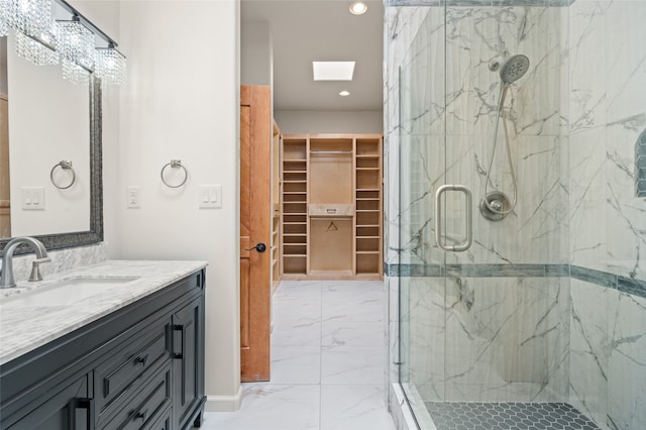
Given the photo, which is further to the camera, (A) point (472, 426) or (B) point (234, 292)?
(B) point (234, 292)

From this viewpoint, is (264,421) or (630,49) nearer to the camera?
(630,49)

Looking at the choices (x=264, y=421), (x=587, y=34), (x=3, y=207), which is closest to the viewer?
(x=3, y=207)

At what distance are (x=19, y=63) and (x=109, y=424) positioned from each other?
1389mm

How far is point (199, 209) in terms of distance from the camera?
6.61 feet

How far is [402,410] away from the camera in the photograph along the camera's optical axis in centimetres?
178

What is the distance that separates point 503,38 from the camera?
151 centimetres

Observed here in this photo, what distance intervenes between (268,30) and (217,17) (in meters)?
1.41

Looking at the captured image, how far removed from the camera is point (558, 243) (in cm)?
164

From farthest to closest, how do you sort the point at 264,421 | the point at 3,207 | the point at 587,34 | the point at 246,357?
the point at 246,357, the point at 264,421, the point at 587,34, the point at 3,207

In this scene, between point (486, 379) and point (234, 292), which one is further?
point (234, 292)

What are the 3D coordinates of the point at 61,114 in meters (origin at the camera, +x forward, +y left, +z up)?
(1.60, 1.20, 0.46)

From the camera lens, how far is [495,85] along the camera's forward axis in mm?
1511

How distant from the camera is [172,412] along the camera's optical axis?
1.51 meters

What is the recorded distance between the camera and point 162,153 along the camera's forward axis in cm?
203

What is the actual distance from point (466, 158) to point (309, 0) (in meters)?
2.22

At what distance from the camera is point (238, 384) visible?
209cm

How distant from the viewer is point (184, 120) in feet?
6.61

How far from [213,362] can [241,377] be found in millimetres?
409

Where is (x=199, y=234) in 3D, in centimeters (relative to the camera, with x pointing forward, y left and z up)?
(201, 71, -11)

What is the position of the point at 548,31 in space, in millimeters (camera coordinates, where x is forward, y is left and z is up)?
(1588, -1025, 832)

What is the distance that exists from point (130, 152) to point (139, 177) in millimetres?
149

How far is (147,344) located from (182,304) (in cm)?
33
